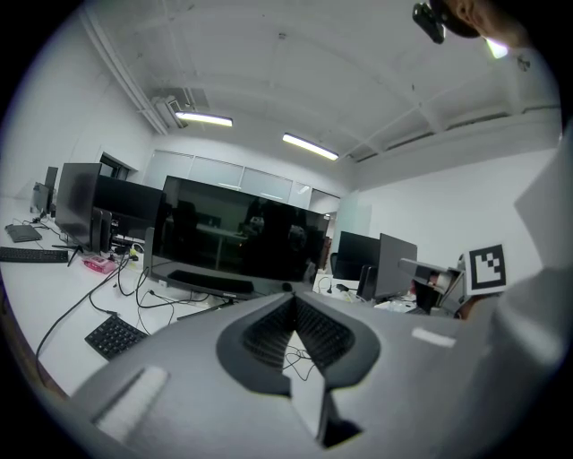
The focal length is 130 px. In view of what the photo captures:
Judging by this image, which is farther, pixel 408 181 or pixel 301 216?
pixel 408 181

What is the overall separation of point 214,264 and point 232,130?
338.1 centimetres

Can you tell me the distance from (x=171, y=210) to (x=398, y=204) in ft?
9.88

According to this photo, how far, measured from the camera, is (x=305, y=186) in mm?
3122

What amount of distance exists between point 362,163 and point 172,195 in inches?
162.90

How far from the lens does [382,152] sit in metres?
2.50

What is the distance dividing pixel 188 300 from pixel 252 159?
2975mm

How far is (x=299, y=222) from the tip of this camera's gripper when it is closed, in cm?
37.5

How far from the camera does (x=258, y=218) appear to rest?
438mm

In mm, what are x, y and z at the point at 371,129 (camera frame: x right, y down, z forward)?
(1723, -2060, 2187)

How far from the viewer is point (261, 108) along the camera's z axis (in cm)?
226.7

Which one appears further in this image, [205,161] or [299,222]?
[205,161]

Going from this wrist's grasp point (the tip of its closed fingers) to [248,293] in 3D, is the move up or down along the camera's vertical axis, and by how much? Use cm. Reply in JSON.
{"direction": "down", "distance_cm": 17.9}

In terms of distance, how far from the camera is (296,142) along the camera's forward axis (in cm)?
223.6

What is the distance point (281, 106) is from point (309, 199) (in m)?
2.13

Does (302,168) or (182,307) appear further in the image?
(302,168)

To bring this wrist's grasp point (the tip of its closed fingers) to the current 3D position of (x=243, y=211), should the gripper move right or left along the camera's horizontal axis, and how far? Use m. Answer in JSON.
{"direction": "left", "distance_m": 0.157}

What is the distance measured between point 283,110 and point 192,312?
3349mm

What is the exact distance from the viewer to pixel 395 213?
2.13 metres

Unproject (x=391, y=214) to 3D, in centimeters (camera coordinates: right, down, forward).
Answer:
(196.5, -25.1, 220.3)

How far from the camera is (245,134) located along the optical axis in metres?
2.66

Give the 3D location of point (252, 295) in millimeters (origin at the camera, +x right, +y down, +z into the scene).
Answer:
(-127, 241, 441)

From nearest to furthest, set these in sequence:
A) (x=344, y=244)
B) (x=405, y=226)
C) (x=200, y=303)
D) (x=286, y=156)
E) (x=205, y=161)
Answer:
(x=200, y=303)
(x=344, y=244)
(x=405, y=226)
(x=205, y=161)
(x=286, y=156)

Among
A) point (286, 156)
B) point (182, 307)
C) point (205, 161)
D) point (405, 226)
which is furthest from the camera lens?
point (286, 156)

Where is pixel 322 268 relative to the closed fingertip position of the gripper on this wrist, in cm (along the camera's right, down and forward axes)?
(77.6, 88.5, 287.2)

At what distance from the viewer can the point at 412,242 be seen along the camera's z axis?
1.73 metres

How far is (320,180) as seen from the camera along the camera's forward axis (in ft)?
10.49
